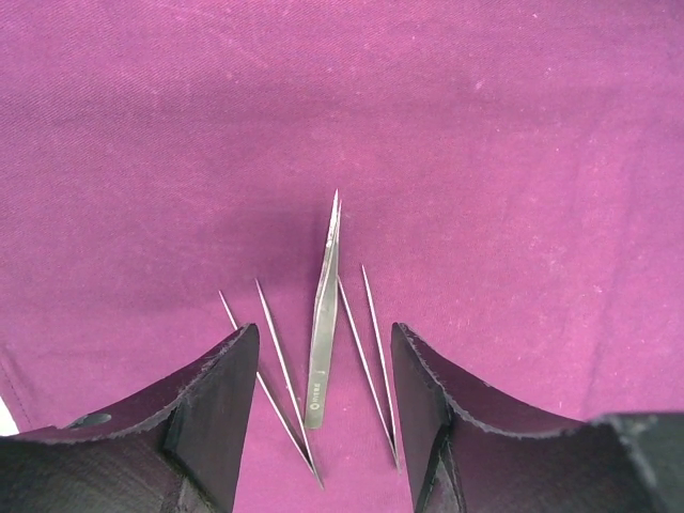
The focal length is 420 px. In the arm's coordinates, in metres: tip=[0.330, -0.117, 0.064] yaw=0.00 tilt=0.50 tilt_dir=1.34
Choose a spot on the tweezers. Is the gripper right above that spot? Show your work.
Tweezers: pixel (326, 294)
Where the gripper would land: (316, 275)
Gap right in the picture ≈ 0.005 m
Gap up in the picture ≈ -0.009 m
Picture right, in the arm's axes = (cos(yaw), sin(yaw)) = (cos(0.00), sin(0.00)) = (1.000, 0.000)
Picture up, in the arm's axes = (-sin(yaw), cos(yaw)) = (0.000, 1.000)
Move = gap right · picture right + gap up · picture up = 0.005 · (1.000, 0.000) + (-0.009) · (0.000, 1.000) = (0.005, -0.009) m
Target = tip + move = (0.330, -0.117) + (0.005, -0.009) = (0.335, -0.126) m
Distance to move = √(0.005² + (-0.009)²) = 0.010 m
Lined up (within 0.02 m)? 0.010 < 0.02, so yes
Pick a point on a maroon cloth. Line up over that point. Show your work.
Maroon cloth: pixel (497, 141)
Where the gripper would land: (316, 275)
Gap right in the picture ≈ 0.081 m
Gap up in the picture ≈ 0.061 m
Picture right, in the arm's axes = (cos(yaw), sin(yaw)) = (cos(0.00), sin(0.00)) = (1.000, 0.000)
Picture up, in the arm's axes = (-sin(yaw), cos(yaw)) = (0.000, 1.000)
Move = gap right · picture right + gap up · picture up = 0.081 · (1.000, 0.000) + 0.061 · (0.000, 1.000) = (0.081, 0.061) m
Target = tip + move = (0.330, -0.117) + (0.081, 0.061) = (0.411, -0.056) m
Distance to move = √(0.081² + 0.061²) = 0.101 m
Lined up before moving (within 0.02 m)? 0.101 ≥ 0.02, so no
